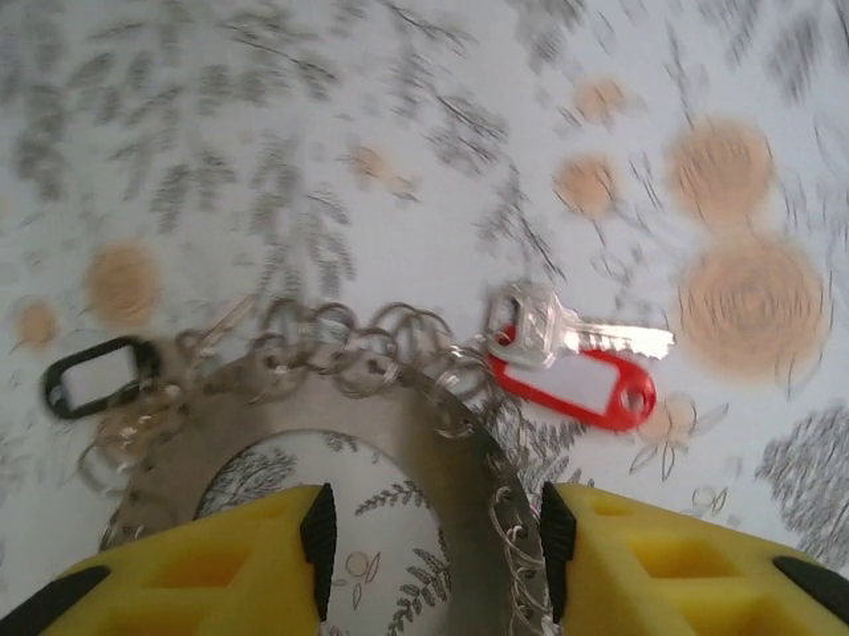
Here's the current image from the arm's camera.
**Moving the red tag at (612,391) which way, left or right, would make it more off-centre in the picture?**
right

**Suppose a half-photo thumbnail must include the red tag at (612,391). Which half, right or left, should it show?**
right

